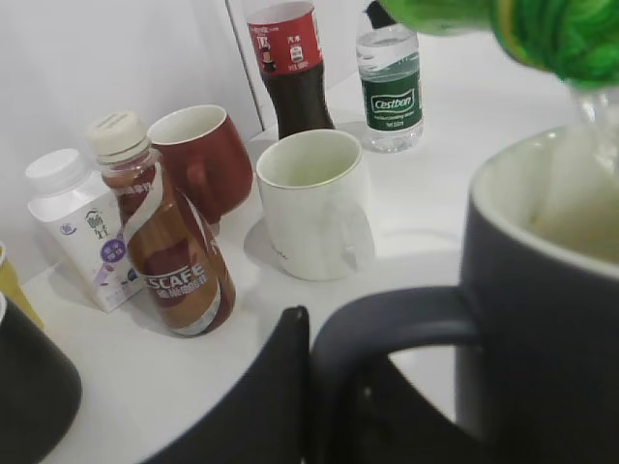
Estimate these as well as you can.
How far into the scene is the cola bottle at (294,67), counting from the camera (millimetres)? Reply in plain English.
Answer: Maybe 426 mm.
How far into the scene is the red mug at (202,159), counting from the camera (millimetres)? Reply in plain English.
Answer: Maybe 430 mm.
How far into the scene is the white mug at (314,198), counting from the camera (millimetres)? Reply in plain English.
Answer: Maybe 320 mm.
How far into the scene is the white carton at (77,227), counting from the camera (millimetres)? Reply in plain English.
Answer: Maybe 346 mm.
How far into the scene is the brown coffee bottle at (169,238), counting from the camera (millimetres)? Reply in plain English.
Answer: Maybe 299 mm.
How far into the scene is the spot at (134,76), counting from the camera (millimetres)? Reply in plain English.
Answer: Maybe 471 mm.
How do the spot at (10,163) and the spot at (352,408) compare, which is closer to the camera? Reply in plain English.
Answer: That's the spot at (352,408).
